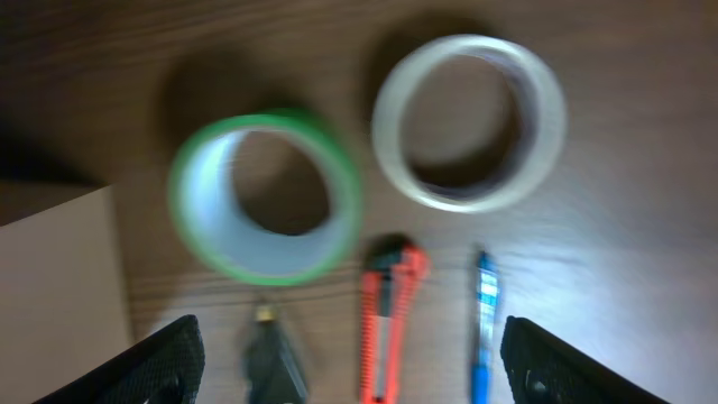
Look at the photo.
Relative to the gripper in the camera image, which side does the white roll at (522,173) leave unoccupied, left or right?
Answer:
left
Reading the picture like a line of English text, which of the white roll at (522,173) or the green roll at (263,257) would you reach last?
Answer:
the white roll
